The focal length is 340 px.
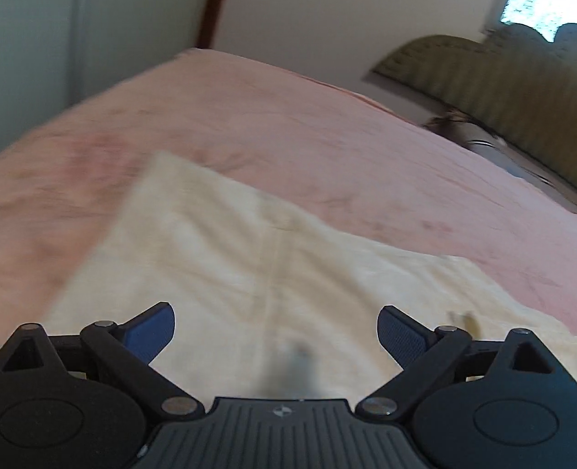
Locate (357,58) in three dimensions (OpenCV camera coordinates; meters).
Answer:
(0.296, -0.737, 1.283)

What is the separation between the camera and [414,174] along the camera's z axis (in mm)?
469

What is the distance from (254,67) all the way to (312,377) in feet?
1.877

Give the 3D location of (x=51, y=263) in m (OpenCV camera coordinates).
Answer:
(-0.149, 0.019, 0.178)

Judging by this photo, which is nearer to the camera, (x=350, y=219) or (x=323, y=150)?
(x=350, y=219)

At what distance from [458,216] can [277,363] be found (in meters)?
0.351

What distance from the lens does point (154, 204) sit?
23.8 centimetres

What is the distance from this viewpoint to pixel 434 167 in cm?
52.3

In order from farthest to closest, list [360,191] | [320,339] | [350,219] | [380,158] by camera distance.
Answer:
[380,158]
[360,191]
[350,219]
[320,339]

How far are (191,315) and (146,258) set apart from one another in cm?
4.8

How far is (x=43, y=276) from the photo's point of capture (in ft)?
0.555

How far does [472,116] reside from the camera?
1.273 meters

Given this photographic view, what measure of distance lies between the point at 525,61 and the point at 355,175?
4.437 feet

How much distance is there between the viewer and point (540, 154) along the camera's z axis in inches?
50.86

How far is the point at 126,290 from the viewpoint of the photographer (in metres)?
0.176

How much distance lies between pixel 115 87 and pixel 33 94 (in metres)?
0.406

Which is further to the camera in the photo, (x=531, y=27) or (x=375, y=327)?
(x=531, y=27)

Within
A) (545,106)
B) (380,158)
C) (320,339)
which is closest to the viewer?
(320,339)

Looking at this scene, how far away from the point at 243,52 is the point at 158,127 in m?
1.256

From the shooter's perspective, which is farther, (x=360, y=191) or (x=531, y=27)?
(x=531, y=27)

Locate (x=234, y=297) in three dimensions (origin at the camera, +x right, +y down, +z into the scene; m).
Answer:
(-0.033, 0.039, 0.207)

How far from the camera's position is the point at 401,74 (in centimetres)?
125.1

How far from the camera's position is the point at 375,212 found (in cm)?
35.2
